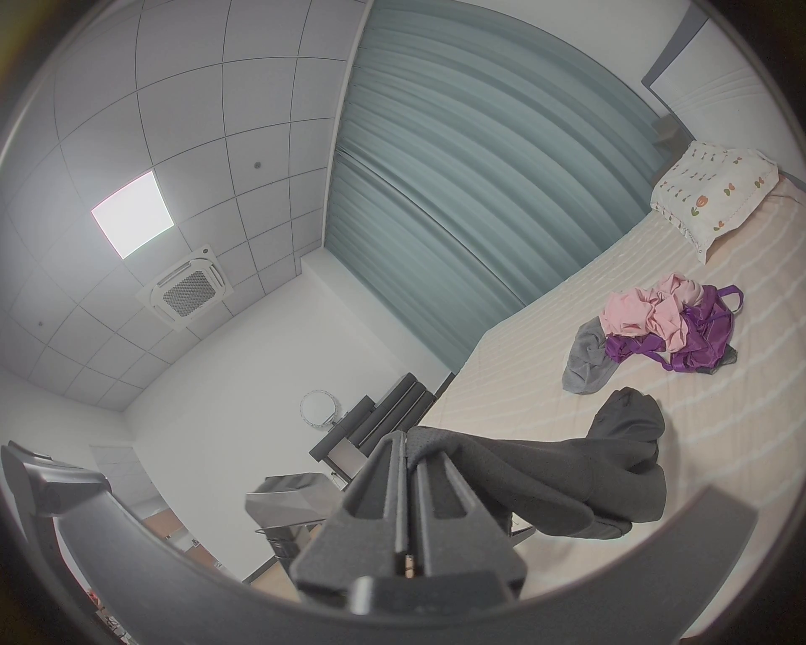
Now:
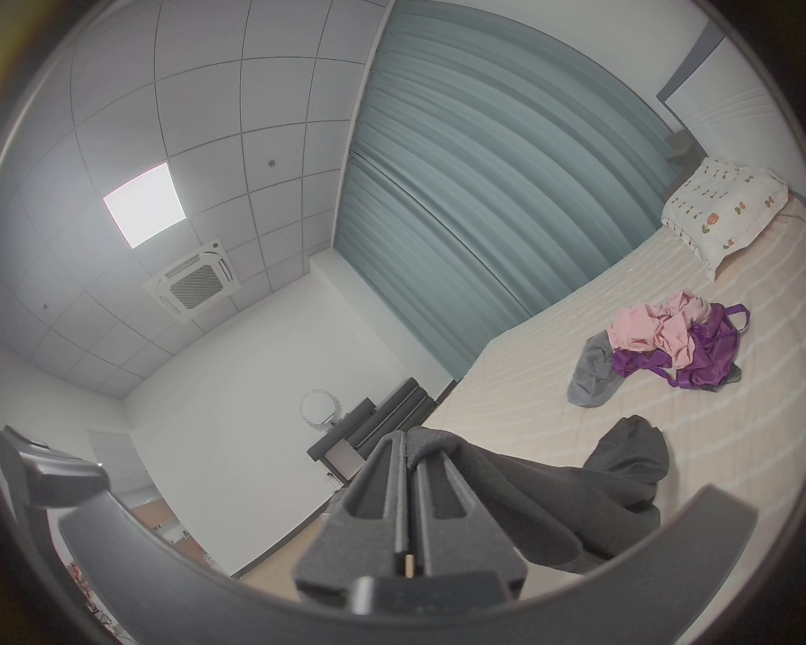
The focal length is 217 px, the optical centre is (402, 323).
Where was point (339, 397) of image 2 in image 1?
[338, 396]
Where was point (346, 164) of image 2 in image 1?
[332, 162]
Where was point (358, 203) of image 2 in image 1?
[347, 201]
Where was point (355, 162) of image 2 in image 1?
[342, 160]
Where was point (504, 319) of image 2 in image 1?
[499, 312]
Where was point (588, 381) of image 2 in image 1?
[582, 368]
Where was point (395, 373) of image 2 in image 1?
[393, 369]
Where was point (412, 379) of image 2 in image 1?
[410, 375]
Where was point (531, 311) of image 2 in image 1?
[525, 302]
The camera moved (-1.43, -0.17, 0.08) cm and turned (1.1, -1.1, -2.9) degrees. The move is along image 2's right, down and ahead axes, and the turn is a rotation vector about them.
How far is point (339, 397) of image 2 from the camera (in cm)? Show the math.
Match in image 1: (338, 396)
Lens distortion: small
Corrected for the turn = (338, 396) rotated by (-1.1, 1.1, 2.9) degrees = (338, 397)
Disparity in x = 338 - 339 = -1 px, too small to triangulate
Estimated depth: about 285.9 cm
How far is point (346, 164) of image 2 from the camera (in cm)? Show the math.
Match in image 1: (332, 162)
Lens distortion: too large to triangulate
Estimated depth: about 216.5 cm
